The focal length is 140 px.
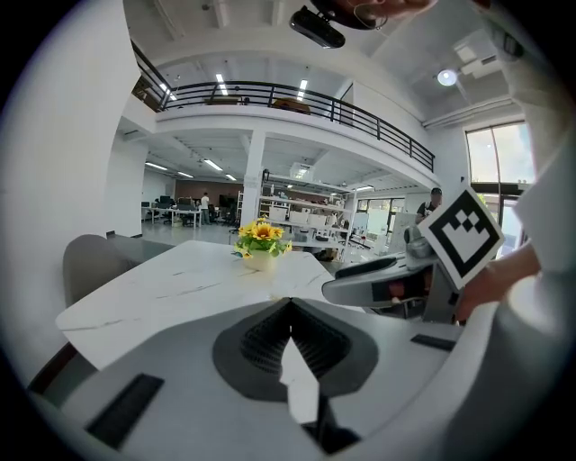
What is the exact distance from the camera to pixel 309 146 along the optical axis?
9.843 feet

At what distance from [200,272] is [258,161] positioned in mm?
2308

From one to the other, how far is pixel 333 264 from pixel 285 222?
133.7cm

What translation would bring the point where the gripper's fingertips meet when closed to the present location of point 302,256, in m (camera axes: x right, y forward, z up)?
(0.065, 0.597, -0.080)

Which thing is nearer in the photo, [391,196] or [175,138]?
[175,138]

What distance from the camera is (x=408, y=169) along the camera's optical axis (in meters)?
2.617

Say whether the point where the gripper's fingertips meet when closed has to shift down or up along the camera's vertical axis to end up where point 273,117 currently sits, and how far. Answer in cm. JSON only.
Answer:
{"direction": "up", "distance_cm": 212.3}

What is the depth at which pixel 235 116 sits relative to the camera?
200.2 cm

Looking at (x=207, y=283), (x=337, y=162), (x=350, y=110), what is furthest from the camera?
(x=337, y=162)

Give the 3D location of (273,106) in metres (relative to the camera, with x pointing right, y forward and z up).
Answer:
(-0.353, 2.394, 2.769)

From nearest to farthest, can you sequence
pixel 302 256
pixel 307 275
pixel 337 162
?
1. pixel 307 275
2. pixel 302 256
3. pixel 337 162

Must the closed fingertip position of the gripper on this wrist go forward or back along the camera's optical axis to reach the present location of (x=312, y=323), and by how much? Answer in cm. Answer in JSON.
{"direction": "back", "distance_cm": 3.1}

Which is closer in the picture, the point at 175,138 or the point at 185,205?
the point at 175,138

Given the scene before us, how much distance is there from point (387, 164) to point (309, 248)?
270.0 cm

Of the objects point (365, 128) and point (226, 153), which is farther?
point (226, 153)

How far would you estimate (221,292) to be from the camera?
31.4 centimetres

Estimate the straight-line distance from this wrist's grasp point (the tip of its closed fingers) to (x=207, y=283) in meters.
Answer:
0.341

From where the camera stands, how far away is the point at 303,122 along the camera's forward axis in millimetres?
2118

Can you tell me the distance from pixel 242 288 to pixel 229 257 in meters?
0.231

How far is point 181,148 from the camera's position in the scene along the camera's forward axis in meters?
2.936

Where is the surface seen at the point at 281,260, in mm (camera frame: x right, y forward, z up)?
(-35, 603, -134)

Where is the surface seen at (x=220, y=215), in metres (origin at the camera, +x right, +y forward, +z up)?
(-3.076, 5.675, 0.687)

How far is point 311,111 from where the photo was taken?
8.256 ft

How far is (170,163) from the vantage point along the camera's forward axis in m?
4.107

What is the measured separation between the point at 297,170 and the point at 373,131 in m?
2.308

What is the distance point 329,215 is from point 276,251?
268.9 cm

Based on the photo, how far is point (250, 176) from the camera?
2250mm
